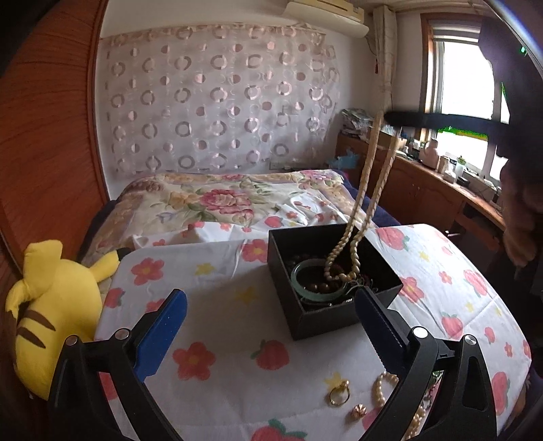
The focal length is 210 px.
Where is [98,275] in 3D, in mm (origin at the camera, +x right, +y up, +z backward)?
(-465, -119, -409)

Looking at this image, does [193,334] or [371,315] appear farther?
[193,334]

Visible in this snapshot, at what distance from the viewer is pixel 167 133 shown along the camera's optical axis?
157.5cm

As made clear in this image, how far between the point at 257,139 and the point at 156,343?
202.7cm

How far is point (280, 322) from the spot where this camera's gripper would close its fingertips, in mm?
111

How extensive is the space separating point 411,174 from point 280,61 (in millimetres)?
1504

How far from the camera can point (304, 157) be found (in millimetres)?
2058

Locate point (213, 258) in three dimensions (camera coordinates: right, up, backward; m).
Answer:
(-0.084, -0.040, -0.295)

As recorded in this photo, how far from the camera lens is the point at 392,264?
0.306 metres

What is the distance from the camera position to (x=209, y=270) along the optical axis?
27.6cm

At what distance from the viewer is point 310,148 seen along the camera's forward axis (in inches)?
79.22

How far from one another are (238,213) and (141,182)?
66.9 cm

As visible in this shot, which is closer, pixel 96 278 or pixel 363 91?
pixel 96 278

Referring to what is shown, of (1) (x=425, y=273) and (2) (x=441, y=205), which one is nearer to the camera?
(1) (x=425, y=273)

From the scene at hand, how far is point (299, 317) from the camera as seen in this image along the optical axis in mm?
174

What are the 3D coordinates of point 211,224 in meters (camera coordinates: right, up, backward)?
(-0.203, 0.024, -0.689)

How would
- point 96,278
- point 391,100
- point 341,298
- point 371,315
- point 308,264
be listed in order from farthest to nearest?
1. point 391,100
2. point 96,278
3. point 308,264
4. point 341,298
5. point 371,315

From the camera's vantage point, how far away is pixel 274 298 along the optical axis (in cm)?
24.7

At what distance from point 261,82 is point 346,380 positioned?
2.046 meters

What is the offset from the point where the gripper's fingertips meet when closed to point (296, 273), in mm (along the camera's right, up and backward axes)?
(31, -18, -126)

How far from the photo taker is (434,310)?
0.223 meters

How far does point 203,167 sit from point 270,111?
0.839 metres

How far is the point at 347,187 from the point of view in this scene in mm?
1237

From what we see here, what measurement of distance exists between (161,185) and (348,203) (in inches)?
40.76

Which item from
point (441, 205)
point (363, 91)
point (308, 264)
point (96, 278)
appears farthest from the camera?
point (363, 91)

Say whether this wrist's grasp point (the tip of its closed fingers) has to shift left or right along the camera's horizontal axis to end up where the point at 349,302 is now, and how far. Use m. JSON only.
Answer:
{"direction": "right", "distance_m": 0.073}

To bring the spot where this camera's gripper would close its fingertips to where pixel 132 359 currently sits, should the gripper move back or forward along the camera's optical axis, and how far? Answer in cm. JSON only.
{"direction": "back", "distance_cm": 7.7}
